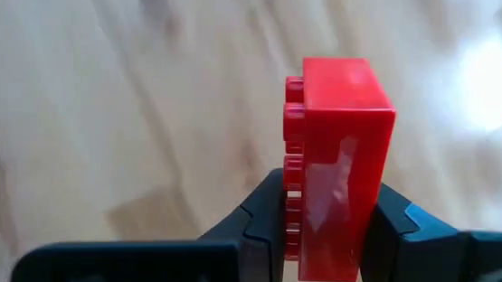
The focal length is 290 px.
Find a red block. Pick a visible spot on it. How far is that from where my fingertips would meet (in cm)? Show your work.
Where the fingertips would meet: pixel (316, 180), depth ≈ 10.9 cm
Red block: pixel (340, 112), depth ≈ 6.4 cm
Forward = object depth − fingertip depth = 6.4 − 10.9 = -4.5 cm
Right of the fingertips ≈ 0.1 cm
Down from the fingertips ≈ -2.2 cm
Total distance = √(forward² + right² + down²) = √((-4.5)² + 0.1² + (-2.2)²) = 5.0 cm
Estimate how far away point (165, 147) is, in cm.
17.2
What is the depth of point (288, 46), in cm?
20.3
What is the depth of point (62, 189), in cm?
15.3
